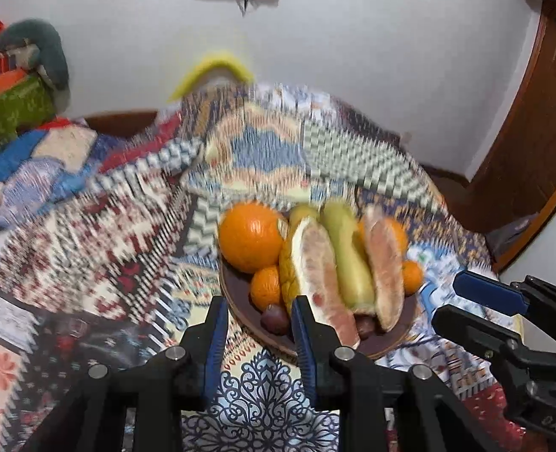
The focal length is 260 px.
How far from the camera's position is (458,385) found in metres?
0.171

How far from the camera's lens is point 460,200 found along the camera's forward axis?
5.633 feet

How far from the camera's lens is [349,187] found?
373mm

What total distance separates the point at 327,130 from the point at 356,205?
0.694 feet

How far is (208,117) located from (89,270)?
38.7cm

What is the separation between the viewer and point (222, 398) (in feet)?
0.483

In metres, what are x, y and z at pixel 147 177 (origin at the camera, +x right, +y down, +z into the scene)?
(-0.155, -0.060, 0.283)

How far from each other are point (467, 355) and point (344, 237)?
0.190 meters

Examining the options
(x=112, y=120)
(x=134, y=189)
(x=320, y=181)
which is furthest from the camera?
(x=112, y=120)

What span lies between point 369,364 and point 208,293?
0.163 meters

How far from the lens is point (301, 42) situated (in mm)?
1095

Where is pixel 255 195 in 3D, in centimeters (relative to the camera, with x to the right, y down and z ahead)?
(-2.8, -4.0, 33.3)

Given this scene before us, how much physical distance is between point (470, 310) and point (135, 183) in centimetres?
42.5

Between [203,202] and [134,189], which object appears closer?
[134,189]

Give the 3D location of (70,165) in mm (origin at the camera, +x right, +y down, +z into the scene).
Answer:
(-584, -181, 558)

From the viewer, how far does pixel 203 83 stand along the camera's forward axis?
116.6 cm

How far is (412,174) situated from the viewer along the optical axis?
19.90 inches

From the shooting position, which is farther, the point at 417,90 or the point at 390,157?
the point at 417,90

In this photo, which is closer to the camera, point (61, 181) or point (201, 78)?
point (61, 181)

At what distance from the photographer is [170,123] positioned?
48.0 cm

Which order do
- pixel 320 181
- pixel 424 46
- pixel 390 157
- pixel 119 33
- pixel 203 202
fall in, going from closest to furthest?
1. pixel 203 202
2. pixel 320 181
3. pixel 390 157
4. pixel 119 33
5. pixel 424 46

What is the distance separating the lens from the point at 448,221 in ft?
1.369

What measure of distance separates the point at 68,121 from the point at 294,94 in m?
0.757
